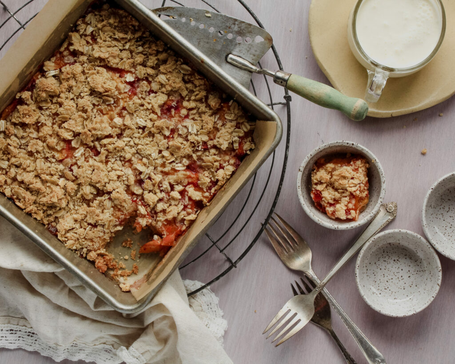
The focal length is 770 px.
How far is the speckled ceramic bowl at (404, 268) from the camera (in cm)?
74.6
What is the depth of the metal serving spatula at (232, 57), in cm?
71.2
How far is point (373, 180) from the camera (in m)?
0.726
